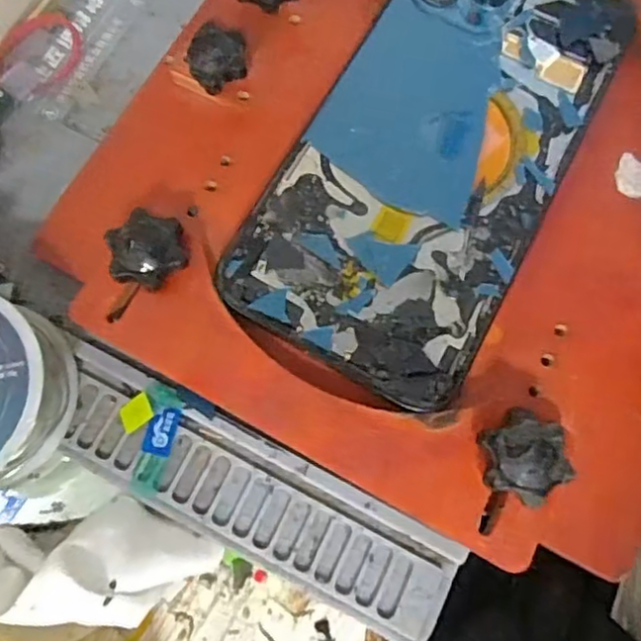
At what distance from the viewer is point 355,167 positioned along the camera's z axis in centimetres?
19.6

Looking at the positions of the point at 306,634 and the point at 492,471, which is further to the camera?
the point at 306,634

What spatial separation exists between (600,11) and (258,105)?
0.402 ft

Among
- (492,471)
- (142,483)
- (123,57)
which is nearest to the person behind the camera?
(492,471)

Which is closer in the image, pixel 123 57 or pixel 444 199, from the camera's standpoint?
pixel 444 199

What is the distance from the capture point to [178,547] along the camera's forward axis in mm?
186

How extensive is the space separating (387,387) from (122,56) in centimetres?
15.2

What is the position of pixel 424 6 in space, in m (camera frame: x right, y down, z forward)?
(0.036, -0.109, 0.207)

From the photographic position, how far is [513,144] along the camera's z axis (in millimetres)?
198

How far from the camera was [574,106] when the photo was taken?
7.94 inches

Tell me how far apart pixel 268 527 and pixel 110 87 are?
158mm

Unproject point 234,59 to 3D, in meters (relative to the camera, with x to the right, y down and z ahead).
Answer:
(-0.027, -0.083, 0.191)

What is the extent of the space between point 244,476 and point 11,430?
0.066m

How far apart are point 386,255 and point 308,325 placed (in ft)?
0.103

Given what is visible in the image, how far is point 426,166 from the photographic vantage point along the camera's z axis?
197 mm

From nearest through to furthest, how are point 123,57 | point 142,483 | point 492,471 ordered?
point 492,471 → point 142,483 → point 123,57

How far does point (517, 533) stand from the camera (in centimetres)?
17.6

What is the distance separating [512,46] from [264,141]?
0.090m

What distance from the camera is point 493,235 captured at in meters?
0.191

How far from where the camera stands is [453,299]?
187mm

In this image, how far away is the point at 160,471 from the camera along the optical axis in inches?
7.54

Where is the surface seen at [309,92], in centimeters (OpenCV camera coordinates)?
(-0.4, -7.9, 21.0)
